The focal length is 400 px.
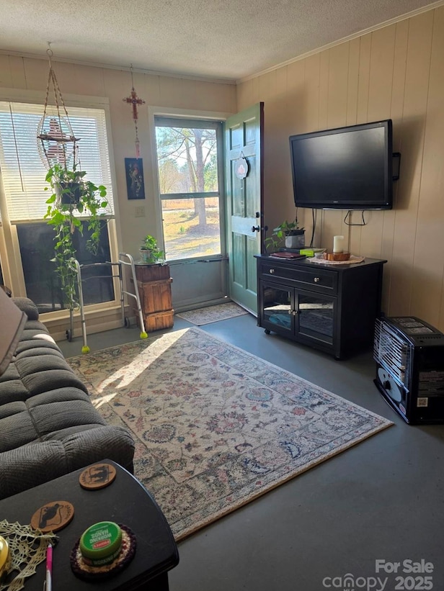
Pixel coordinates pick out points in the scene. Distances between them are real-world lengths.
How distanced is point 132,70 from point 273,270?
2390mm

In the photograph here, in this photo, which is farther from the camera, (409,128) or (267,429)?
(409,128)

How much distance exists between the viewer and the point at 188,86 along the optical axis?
14.1 ft

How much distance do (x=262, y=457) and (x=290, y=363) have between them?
1.22 m

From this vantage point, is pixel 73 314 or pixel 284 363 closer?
pixel 284 363

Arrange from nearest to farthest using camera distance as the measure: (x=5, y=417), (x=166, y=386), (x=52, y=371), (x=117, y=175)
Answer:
(x=5, y=417)
(x=52, y=371)
(x=166, y=386)
(x=117, y=175)

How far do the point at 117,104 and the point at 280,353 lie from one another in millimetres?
2822

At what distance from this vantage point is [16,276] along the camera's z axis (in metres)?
3.62

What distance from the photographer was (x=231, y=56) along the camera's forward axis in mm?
3676

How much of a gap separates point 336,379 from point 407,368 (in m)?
0.67

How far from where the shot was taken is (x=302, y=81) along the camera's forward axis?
3.77 metres

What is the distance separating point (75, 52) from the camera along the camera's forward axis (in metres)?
3.43

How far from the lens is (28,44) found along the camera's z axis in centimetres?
320

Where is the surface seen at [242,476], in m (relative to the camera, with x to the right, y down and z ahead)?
(0.10, 0.87, 1.94)

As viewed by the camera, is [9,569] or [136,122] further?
[136,122]

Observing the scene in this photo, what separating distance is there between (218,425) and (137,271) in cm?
212

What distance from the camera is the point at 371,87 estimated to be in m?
3.20

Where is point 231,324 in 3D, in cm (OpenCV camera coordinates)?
(10, 30, 418)

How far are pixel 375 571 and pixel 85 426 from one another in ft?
3.92

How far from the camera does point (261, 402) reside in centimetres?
262

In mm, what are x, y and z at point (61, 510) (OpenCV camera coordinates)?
(-377, 504, 946)

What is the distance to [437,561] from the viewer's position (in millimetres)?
1477

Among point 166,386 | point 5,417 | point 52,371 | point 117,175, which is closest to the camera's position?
point 5,417
